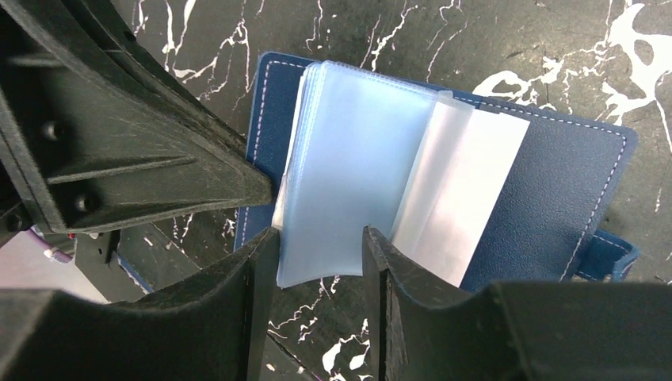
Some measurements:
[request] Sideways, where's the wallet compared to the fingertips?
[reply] 8.7 centimeters to the right
